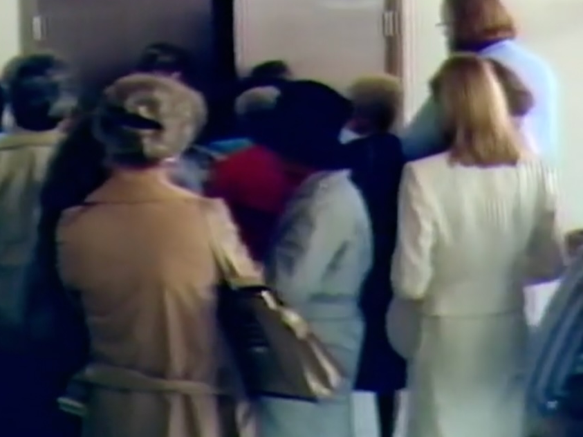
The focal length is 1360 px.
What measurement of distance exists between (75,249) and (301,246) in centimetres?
76

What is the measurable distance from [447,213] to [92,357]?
3.60ft

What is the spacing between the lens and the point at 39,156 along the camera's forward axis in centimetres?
379

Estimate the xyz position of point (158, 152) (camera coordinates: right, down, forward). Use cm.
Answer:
(-30, -15, 305)

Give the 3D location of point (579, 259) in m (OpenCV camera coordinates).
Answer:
(0.66, 0.09, 3.11)

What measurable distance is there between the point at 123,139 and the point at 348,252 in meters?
0.91

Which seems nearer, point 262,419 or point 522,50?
point 262,419

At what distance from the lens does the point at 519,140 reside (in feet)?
12.5

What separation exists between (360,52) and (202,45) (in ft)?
2.72

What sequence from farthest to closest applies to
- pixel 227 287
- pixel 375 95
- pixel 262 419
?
1. pixel 375 95
2. pixel 262 419
3. pixel 227 287

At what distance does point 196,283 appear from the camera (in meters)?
3.02

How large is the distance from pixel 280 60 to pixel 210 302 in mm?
3485

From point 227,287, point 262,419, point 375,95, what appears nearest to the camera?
point 227,287

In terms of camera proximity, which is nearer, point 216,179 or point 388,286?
point 216,179

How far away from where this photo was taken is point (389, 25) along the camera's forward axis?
667 cm

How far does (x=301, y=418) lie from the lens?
3702mm

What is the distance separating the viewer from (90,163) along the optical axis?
3.25m

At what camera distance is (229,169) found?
371 centimetres

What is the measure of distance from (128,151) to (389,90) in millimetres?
1593

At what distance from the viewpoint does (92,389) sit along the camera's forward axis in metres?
3.18

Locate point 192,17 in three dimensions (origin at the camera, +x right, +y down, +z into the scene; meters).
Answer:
(-0.50, -1.01, 6.85)

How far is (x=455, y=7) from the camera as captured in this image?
444cm

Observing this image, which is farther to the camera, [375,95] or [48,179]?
[375,95]
